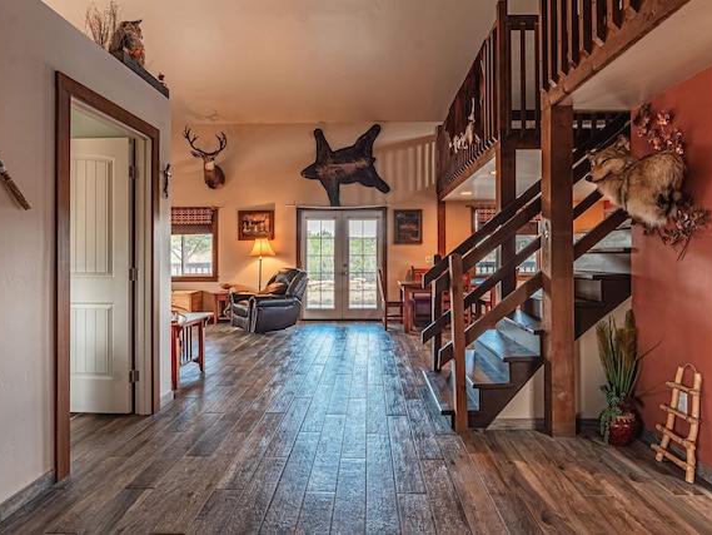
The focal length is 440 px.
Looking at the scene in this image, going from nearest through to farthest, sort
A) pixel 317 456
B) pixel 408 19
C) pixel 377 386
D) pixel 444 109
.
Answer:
pixel 317 456 < pixel 377 386 < pixel 408 19 < pixel 444 109

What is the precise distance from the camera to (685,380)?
7.78 ft

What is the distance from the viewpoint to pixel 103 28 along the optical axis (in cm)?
304

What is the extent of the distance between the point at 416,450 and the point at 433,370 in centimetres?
154

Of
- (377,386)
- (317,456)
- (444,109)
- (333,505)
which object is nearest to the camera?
(333,505)

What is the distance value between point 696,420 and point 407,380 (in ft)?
7.72

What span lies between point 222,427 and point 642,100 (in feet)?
11.4

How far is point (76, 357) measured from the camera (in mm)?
3312

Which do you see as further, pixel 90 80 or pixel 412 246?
pixel 412 246

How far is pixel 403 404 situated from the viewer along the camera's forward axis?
137 inches

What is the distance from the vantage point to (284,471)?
238cm

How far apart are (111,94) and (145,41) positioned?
297 cm

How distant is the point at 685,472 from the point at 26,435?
10.9ft

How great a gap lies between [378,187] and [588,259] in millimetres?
5083

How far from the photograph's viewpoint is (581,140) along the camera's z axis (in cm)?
396

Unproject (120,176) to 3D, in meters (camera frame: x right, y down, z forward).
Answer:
(-1.72, -0.67, 3.26)

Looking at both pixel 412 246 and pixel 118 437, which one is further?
pixel 412 246

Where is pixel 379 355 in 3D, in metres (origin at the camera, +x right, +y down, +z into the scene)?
(0.29, 1.05, 5.27)

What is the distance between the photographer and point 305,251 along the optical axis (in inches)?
326

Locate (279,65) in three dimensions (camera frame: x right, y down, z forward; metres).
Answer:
(-0.99, -2.62, 5.73)

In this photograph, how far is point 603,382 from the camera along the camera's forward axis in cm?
294

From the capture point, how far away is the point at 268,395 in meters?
3.75
